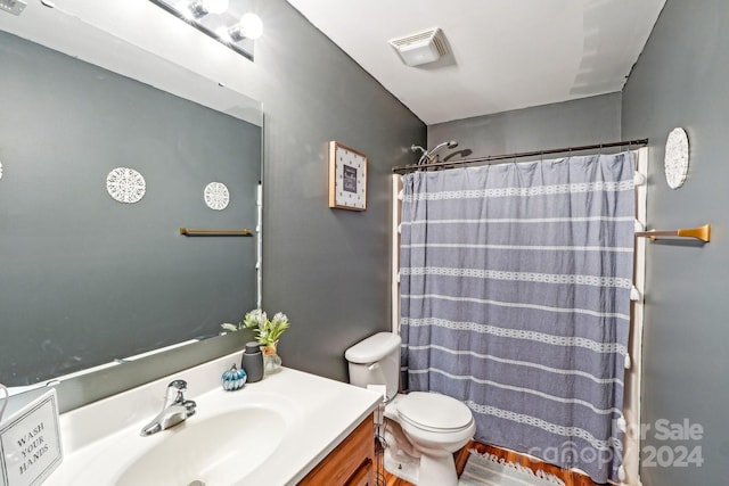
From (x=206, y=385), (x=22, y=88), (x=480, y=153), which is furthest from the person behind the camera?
(x=480, y=153)

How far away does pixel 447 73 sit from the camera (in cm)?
202

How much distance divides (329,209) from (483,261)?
3.60 feet

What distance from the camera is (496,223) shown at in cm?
204

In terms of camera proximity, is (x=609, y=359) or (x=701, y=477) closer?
(x=701, y=477)

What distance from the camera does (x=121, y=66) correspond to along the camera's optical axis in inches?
34.6

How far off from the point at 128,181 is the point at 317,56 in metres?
1.16

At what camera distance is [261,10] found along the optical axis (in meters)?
1.30

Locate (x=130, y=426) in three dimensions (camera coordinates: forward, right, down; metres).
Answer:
(0.87, -0.66, 0.52)

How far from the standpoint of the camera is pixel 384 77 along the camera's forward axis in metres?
2.10

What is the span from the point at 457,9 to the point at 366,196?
3.48 ft

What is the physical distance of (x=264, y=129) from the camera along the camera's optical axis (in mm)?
1313

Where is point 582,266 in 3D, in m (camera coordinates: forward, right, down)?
(1.80, 1.27, 0.14)

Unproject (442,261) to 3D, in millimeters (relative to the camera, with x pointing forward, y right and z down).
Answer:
(2197, 555, 130)

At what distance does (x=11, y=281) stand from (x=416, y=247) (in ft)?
6.45

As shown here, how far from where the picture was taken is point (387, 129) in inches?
89.7

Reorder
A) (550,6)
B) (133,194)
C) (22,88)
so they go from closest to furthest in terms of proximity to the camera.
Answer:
(22,88)
(133,194)
(550,6)

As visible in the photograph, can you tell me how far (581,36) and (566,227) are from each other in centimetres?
103

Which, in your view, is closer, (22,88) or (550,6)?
(22,88)

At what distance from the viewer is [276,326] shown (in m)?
1.28

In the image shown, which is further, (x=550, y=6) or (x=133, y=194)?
(x=550, y=6)

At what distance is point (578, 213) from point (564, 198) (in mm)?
115

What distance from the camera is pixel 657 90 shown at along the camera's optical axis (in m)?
1.46
